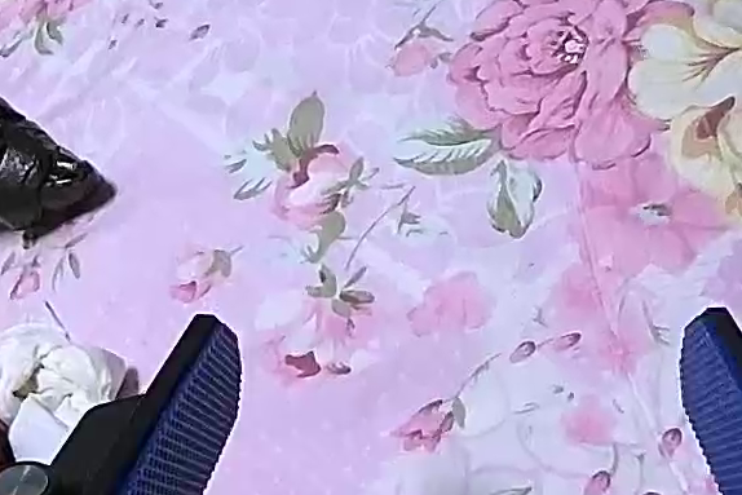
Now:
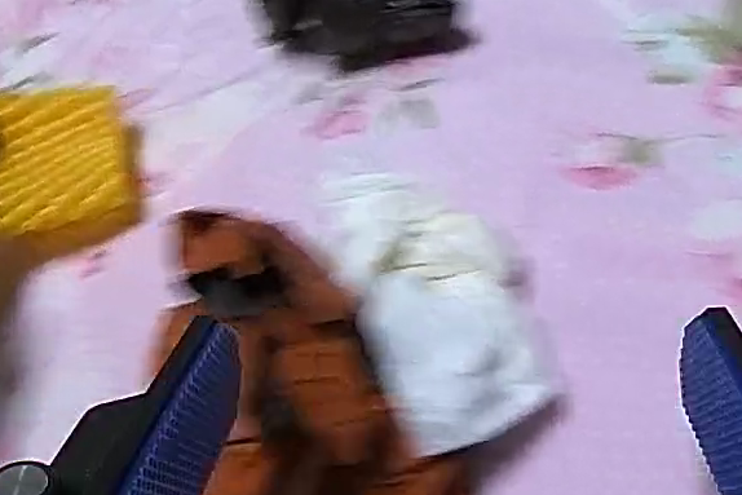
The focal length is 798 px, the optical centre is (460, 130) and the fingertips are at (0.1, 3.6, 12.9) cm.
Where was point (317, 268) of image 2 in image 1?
out of view
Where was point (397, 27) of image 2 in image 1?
[52, 198]
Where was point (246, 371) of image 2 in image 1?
out of view
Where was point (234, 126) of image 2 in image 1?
out of view
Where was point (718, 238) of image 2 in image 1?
[273, 325]
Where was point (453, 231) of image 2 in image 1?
[63, 361]
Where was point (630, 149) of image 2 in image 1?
[215, 261]
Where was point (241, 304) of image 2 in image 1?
out of view
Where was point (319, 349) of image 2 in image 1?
out of view
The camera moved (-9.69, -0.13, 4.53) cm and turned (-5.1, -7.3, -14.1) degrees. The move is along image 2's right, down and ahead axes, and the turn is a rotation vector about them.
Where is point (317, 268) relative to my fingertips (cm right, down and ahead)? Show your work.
Match in image 1: out of view, so can't triangulate
Estimated depth ≈ 15.7 cm
Right of the camera = (x − centre x) × depth ÷ focal length = (317 − 460) × 15.7 ÷ 798 = -2.8 cm
Down from the camera = (y − centre y) × depth ÷ focal length = (268 − 130) × 15.7 ÷ 798 = 2.7 cm
From the fingertips = (right, down, depth) − fingertips = (-2.8, 2.7, 15.7) − (0.1, 3.6, 12.9) = (-2.9, -0.9, 2.8) cm
Between the fingers? no
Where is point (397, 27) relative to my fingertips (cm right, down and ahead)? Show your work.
Match in image 1: (52, 198)
Lens distortion: too large to triangulate
Estimated depth ≈ 24.2 cm
Right of the camera = (x − centre x) × depth ÷ focal length = (397 − 460) × 24.2 ÷ 798 = -1.9 cm
Down from the camera = (y − centre y) × depth ÷ focal length = (27 − 130) × 24.2 ÷ 798 = -3.1 cm
From the fingertips = (right, down, depth) − fingertips = (-1.9, -3.1, 24.2) − (0.1, 3.6, 12.9) = (-2.0, -6.7, 11.3) cm
Between the fingers? no
